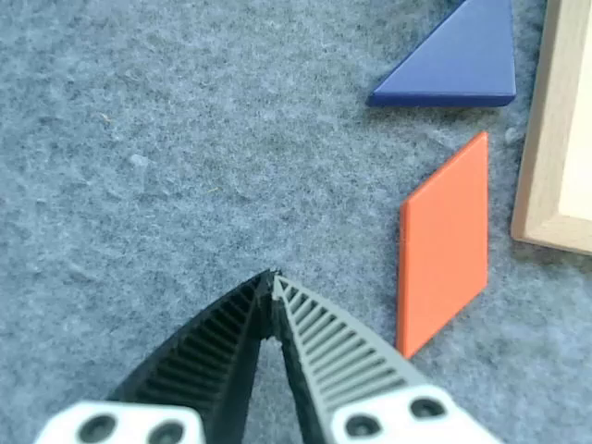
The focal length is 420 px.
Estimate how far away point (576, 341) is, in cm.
13.3
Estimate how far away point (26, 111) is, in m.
0.138
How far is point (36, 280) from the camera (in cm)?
13.3
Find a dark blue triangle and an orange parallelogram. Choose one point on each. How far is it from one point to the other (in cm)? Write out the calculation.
Dark blue triangle: at (461, 67), depth ≈ 13.1 cm
Orange parallelogram: at (442, 254), depth ≈ 12.7 cm
Difference across the image ≈ 5.9 cm
Depth difference = 13.1 - 12.7 = 0.4 cm
Total distance = √(difference across the image² + depth difference²) = √(5.9² + 0.4²) = 5.9 cm
